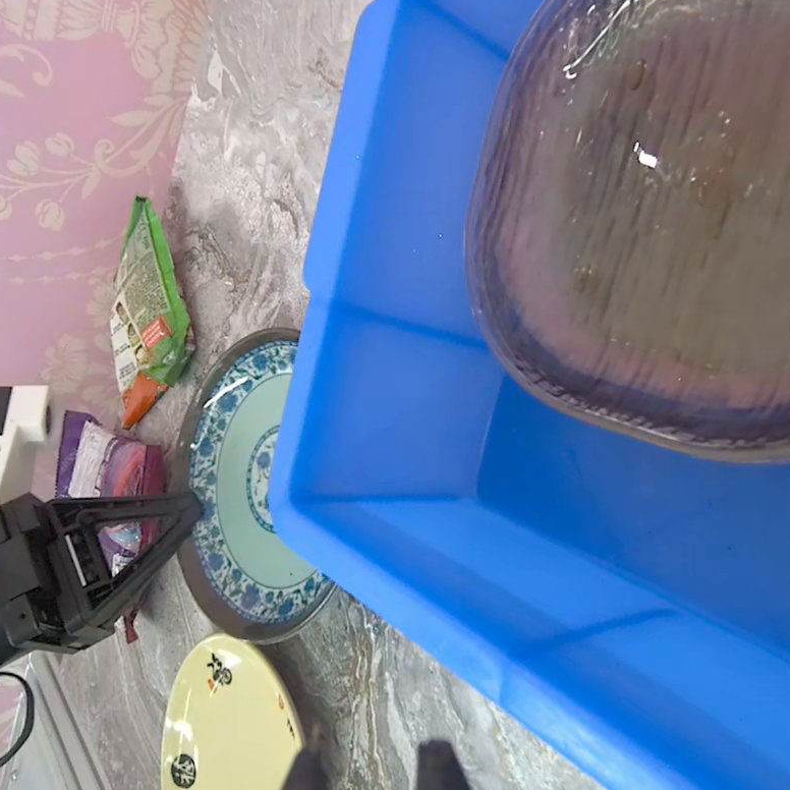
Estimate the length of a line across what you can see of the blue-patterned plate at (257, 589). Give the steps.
True span ≈ 15.3 cm
Edges: (226, 356), (266, 641)
Span in pixels = √((266 - 226)² + (641 - 356)²) = 288 px
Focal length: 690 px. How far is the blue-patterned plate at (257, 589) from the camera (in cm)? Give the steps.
Distance = focal length × true span / span in pixels = 690 × 15.3 / 288 = 36.7 cm
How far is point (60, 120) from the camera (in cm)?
55.9
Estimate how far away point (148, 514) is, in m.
0.388
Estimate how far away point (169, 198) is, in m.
0.546
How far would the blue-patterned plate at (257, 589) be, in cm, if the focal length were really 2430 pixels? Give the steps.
Distance = focal length × true span / span in pixels = 2430 × 15.3 / 288 = 129.1 cm
